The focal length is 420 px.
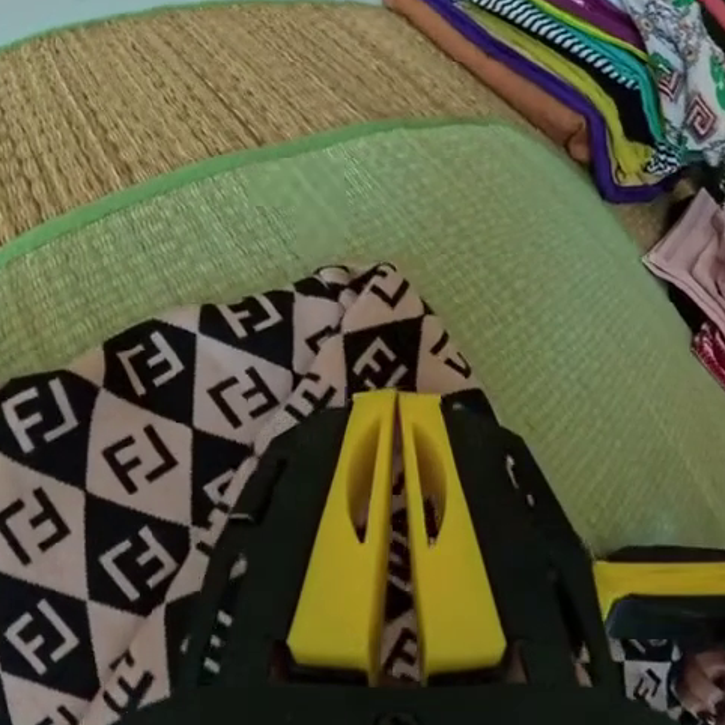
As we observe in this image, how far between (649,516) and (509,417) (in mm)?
128

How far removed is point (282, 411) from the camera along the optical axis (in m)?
0.175

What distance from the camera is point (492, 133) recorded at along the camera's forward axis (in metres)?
0.379

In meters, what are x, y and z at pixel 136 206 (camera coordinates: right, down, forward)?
(-0.126, -0.088, 0.211)

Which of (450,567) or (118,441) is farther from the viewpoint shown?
(118,441)

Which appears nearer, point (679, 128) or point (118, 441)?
point (118, 441)

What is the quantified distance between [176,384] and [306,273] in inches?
3.67

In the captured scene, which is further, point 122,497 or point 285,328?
point 285,328

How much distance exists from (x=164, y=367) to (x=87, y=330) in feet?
0.154

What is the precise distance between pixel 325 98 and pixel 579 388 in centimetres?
29.6

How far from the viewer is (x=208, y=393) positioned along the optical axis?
17.4 cm

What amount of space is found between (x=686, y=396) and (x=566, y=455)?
0.589 feet

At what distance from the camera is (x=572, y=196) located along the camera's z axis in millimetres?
379

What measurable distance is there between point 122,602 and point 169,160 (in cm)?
23.7

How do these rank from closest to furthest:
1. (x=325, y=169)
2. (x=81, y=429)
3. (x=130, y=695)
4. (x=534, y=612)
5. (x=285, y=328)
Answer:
1. (x=534, y=612)
2. (x=130, y=695)
3. (x=81, y=429)
4. (x=285, y=328)
5. (x=325, y=169)

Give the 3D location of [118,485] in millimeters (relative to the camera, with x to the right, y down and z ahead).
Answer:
(-96, 45, 145)

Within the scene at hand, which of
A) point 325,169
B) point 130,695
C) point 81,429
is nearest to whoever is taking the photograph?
point 130,695

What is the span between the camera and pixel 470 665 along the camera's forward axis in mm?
55

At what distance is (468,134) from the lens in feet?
1.175

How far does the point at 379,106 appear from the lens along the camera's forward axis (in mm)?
332

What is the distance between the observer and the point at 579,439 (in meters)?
0.238

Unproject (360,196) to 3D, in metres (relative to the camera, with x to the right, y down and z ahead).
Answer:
(-0.003, -0.109, 0.267)

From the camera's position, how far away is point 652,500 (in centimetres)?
23.5
